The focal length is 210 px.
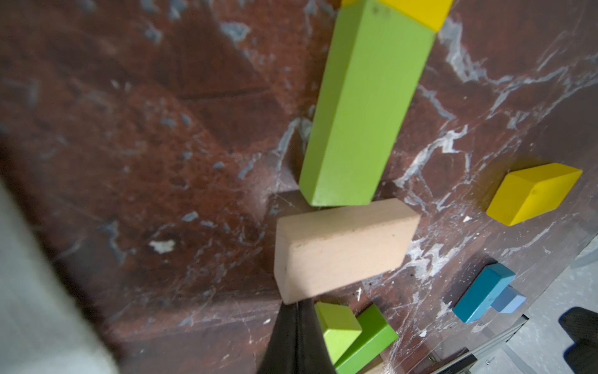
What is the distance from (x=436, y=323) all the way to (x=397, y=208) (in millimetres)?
210

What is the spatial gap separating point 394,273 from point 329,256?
82mm

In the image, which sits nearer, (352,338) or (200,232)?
(200,232)

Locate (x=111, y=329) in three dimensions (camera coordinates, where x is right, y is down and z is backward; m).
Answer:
(-0.064, 0.046, -0.072)

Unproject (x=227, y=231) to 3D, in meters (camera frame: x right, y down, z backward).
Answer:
(-0.024, 0.015, -0.073)

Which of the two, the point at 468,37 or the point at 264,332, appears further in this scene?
the point at 264,332

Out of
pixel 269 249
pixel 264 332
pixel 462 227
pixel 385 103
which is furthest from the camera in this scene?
pixel 462 227

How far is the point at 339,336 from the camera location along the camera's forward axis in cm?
11.0

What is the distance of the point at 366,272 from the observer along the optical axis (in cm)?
9.1

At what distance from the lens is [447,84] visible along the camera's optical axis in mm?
81

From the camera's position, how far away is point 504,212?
13.6 centimetres

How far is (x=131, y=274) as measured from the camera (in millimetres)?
66

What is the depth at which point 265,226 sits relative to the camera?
0.078 meters

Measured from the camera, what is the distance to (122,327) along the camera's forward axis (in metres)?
0.074

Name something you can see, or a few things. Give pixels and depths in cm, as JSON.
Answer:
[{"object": "plain wood block", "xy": [342, 249], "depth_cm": 7.7}]

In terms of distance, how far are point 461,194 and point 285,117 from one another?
11.9cm

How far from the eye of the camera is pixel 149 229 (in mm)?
62

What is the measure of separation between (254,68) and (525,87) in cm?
13.0
